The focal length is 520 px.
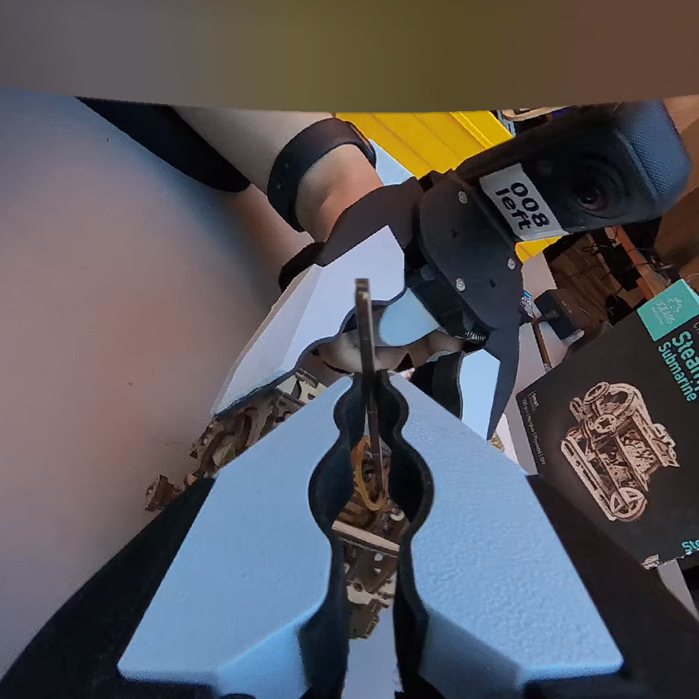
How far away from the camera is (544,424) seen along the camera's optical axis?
17.89 inches

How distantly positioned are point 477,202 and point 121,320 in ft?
0.574

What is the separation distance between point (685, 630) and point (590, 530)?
0.019m

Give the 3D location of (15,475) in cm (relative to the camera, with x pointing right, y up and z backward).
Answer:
(-11.4, -4.5, -18.1)

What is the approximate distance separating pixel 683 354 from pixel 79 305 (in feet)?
1.297

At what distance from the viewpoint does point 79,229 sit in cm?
27.3

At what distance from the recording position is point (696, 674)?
56mm

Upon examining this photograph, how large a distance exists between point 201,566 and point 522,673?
0.047m

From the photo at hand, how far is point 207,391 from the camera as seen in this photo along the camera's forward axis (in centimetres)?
25.9

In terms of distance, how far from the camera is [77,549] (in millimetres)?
178

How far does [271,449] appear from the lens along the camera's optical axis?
0.335 feet

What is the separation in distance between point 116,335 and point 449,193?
163 mm

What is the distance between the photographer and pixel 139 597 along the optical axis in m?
0.071

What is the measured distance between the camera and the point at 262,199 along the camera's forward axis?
411 millimetres

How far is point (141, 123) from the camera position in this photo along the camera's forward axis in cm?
34.8

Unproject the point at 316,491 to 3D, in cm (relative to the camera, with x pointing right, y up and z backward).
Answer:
(-0.6, -2.6, -9.1)

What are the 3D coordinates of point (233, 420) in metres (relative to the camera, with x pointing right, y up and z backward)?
(-0.039, -0.025, -0.178)
